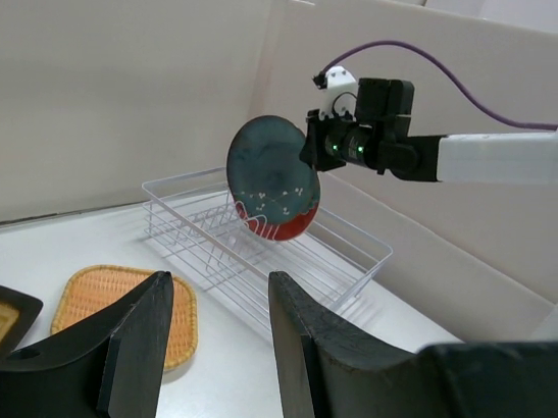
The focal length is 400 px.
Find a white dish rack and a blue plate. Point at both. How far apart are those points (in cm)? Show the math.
White dish rack: at (335, 259), depth ≈ 90.6 cm
Blue plate: at (275, 187), depth ≈ 77.0 cm
Gap across the image ≈ 21.0 cm
Depth gap = 90.6 − 77.0 = 13.6 cm
Distance = √(gap across the image² + depth gap²) = √(21.0² + 13.6²) = 25.0 cm
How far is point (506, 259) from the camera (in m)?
0.732
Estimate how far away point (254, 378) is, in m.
0.567
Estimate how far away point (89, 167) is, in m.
0.793
